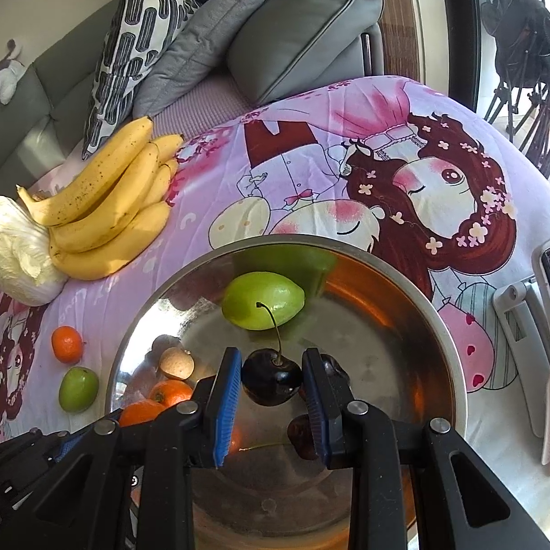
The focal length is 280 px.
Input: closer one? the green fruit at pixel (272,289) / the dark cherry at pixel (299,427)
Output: The dark cherry
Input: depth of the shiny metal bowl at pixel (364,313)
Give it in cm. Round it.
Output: 17 cm
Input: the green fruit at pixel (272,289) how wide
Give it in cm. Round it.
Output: 4 cm
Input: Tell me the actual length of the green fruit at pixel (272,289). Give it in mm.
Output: 54 mm
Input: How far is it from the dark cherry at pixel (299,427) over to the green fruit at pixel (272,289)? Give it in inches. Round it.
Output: 3 in
